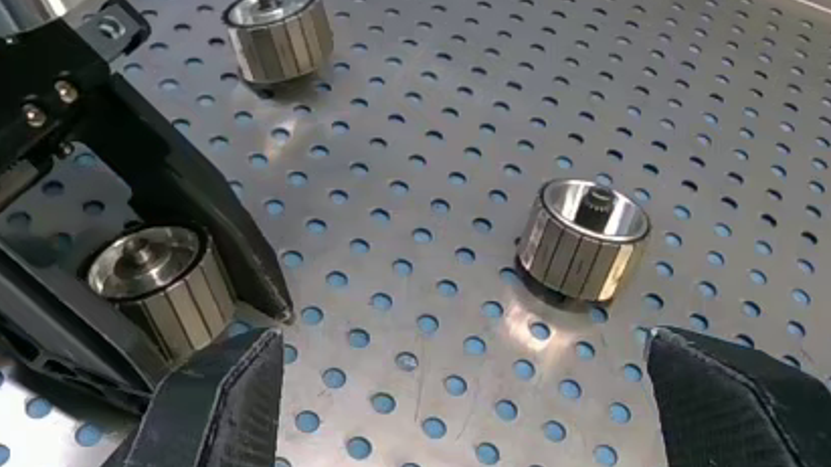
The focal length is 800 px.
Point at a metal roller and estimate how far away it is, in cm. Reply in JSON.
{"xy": [581, 239], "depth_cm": 22.7}
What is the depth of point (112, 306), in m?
0.187
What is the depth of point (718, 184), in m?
0.287
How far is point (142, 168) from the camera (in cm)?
21.0
